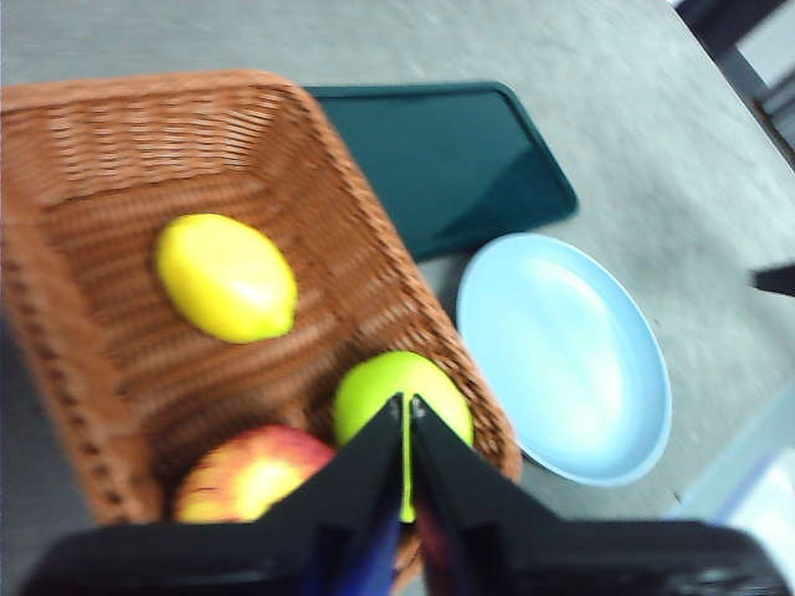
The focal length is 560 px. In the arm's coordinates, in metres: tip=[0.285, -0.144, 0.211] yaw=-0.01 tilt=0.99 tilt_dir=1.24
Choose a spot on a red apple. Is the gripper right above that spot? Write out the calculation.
Red apple: at (242, 477)
Spot straight below the gripper: (240, 543)
Gap right in the image ≈ -0.015 m
Gap up in the image ≈ 0.014 m
Image right, in the arm's axes = (cos(yaw), sin(yaw)) = (cos(-0.01), sin(-0.01)) = (1.000, -0.010)
Image up, in the arm's axes = (-sin(yaw), cos(yaw)) = (0.010, 1.000)
Move = gap right · image right + gap up · image up = -0.015 · (1.000, -0.010) + 0.014 · (0.010, 1.000) = (-0.015, 0.014) m
Goal = tip + move = (0.285, -0.144) + (-0.015, 0.014) = (0.270, -0.130) m
Length of the move = √((-0.015)² + 0.014²) = 0.021 m
Lined up (within 0.02 m)? 0.021 ≥ 0.02, so no
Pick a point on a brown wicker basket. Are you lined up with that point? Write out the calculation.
Brown wicker basket: at (75, 163)
Spot straight below the gripper: (240, 543)
Gap right in the image ≈ -0.122 m
Gap up in the image ≈ 0.179 m
Image right, in the arm's axes = (cos(yaw), sin(yaw)) = (cos(-0.01), sin(-0.01)) = (1.000, -0.010)
Image up, in the arm's axes = (-sin(yaw), cos(yaw)) = (0.010, 1.000)
Move = gap right · image right + gap up · image up = -0.122 · (1.000, -0.010) + 0.179 · (0.010, 1.000) = (-0.120, 0.180) m
Goal = tip + move = (0.285, -0.144) + (-0.120, 0.180) = (0.165, 0.036) m
Length of the move = √((-0.120)² + 0.180²) = 0.216 m
Lined up (within 0.02 m)? 0.216 ≥ 0.02, so no
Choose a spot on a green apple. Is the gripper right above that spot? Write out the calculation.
Green apple: at (429, 379)
Spot straight below the gripper: (240, 543)
Gap right in the image ≈ 0.070 m
Gap up in the image ≈ 0.071 m
Image right, in the arm's axes = (cos(yaw), sin(yaw)) = (cos(-0.01), sin(-0.01)) = (1.000, -0.010)
Image up, in the arm's axes = (-sin(yaw), cos(yaw)) = (0.010, 1.000)
Move = gap right · image right + gap up · image up = 0.070 · (1.000, -0.010) + 0.071 · (0.010, 1.000) = (0.071, 0.070) m
Goal = tip + move = (0.285, -0.144) + (0.071, 0.070) = (0.356, -0.074) m
Length of the move = √(0.071² + 0.070²) = 0.100 m
Lined up (within 0.02 m)? 0.100 ≥ 0.02, so no
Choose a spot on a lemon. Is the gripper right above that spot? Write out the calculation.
Lemon: at (226, 277)
Spot straight below the gripper: (240, 543)
Gap right in the image ≈ -0.036 m
Gap up in the image ≈ 0.112 m
Image right, in the arm's axes = (cos(yaw), sin(yaw)) = (cos(-0.01), sin(-0.01)) = (1.000, -0.010)
Image up, in the arm's axes = (-sin(yaw), cos(yaw)) = (0.010, 1.000)
Move = gap right · image right + gap up · image up = -0.036 · (1.000, -0.010) + 0.112 · (0.010, 1.000) = (-0.035, 0.112) m
Goal = tip + move = (0.285, -0.144) + (-0.035, 0.112) = (0.250, -0.032) m
Length of the move = √((-0.035)² + 0.112²) = 0.117 m
Lined up (within 0.02 m)? 0.117 ≥ 0.02, so no
